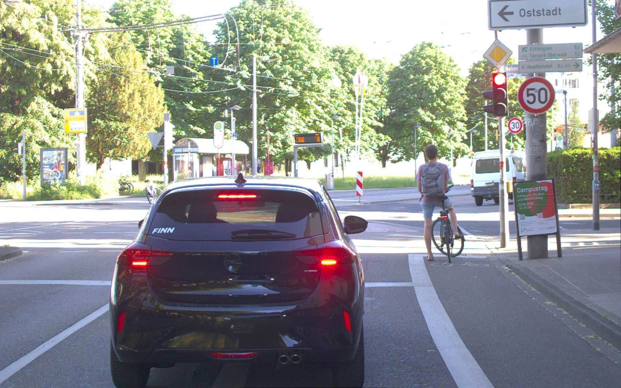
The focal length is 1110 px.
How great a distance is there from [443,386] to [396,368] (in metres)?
0.73

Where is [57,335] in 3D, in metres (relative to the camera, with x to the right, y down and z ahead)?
(-2.27, 1.30, 10.02)

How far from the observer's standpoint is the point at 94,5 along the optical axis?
6124 cm

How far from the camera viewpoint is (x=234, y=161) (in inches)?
2501

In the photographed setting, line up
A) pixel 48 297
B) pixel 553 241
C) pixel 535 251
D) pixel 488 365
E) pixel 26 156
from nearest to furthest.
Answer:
pixel 488 365 < pixel 48 297 < pixel 535 251 < pixel 553 241 < pixel 26 156

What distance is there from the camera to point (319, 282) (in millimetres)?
7008

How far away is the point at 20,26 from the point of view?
59.0m

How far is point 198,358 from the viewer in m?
6.91

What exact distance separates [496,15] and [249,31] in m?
57.8

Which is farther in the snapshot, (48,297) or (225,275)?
(48,297)

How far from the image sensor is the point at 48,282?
14.4 meters

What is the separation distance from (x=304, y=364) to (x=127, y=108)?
190 ft

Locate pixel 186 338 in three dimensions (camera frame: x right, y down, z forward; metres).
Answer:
(-0.73, 0.88, 6.63)

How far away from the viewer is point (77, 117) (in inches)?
2206

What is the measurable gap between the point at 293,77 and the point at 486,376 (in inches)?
2638

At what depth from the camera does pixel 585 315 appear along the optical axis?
10972 millimetres

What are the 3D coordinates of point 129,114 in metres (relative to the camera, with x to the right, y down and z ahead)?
(-10.27, -4.28, 63.48)

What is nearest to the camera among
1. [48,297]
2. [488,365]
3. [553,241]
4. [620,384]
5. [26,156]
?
[620,384]

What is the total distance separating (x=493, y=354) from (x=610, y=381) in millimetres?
1271

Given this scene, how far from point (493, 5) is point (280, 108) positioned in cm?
5895

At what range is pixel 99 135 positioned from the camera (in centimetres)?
6437

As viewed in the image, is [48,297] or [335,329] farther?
[48,297]

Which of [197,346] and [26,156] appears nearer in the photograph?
[197,346]
